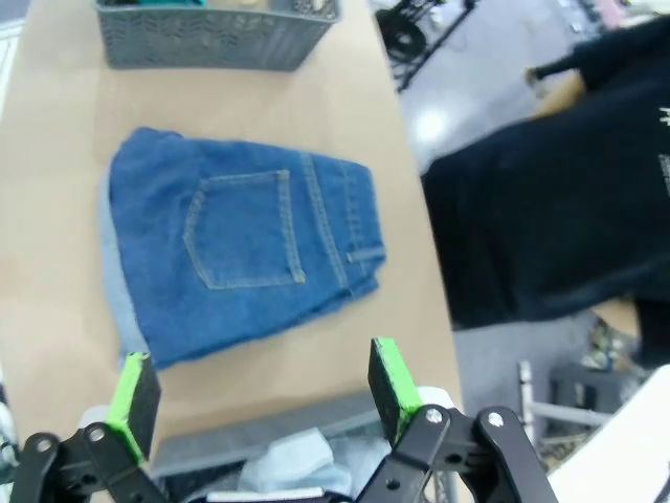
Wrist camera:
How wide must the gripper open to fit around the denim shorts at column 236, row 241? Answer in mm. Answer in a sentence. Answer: Edge to edge, the denim shorts at column 236, row 241 spans 211 mm.
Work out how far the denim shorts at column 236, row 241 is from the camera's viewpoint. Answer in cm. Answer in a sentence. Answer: From where the picture was taken, the denim shorts at column 236, row 241 is about 40.4 cm away.
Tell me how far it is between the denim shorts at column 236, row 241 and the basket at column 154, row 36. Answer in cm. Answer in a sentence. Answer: The real-world distance between the denim shorts at column 236, row 241 and the basket at column 154, row 36 is approximately 26.6 cm.
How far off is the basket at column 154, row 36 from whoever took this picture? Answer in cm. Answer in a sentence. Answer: The distance from the camera to the basket at column 154, row 36 is 34.8 cm.
